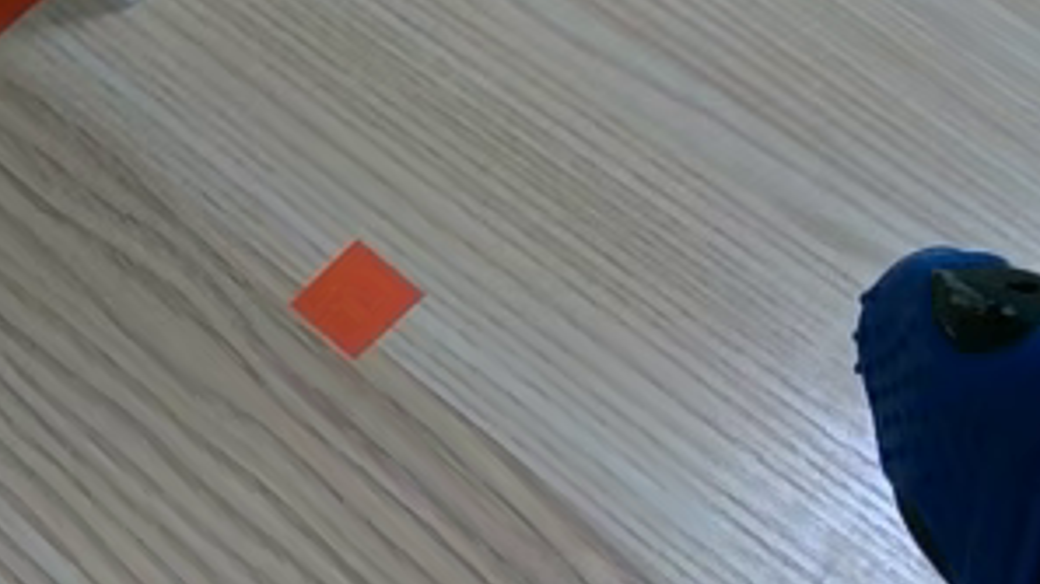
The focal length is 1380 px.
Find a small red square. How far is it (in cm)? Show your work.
Pixel: (355, 302)
Edges: (323, 332), (388, 268)
Size in pixels = √((388 − 323)² + (332 − 268)²) = 91 px
Real size ≈ 1.9 cm
Depth = focal length × real size / size in pixels = 1380 × 1.9 / 91 = 28.8 cm
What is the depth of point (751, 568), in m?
0.264
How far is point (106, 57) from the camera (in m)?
0.311
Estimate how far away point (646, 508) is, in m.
0.269
